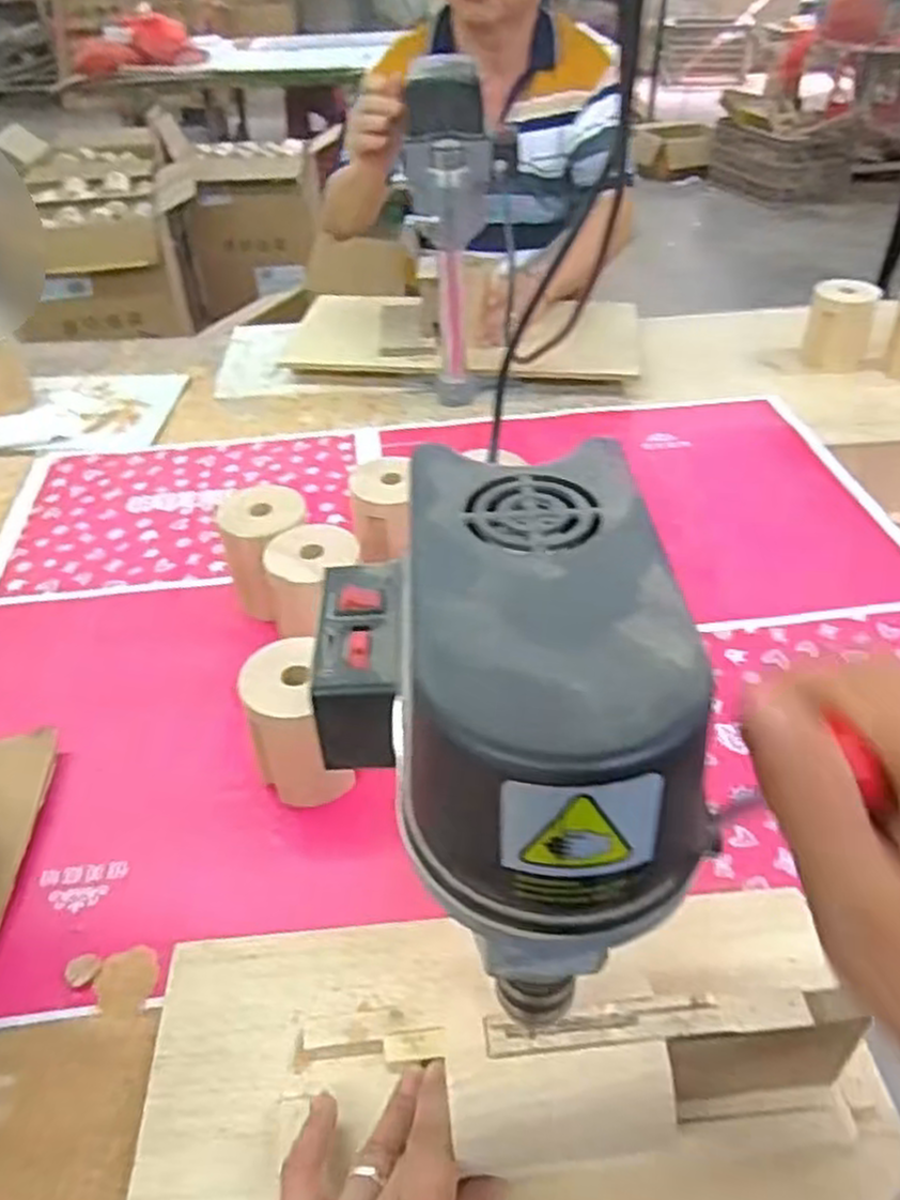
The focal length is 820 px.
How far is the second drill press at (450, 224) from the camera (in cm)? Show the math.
Endpoints: (450, 54), (447, 405)
Physical span ≈ 42.8 cm
Span in pixels = √((450 - 447)² + (405 - 54)²) = 351 px
Depth = focal length · physical span / span in pixels = 820 · 42.8 / 351 = 100.0 cm
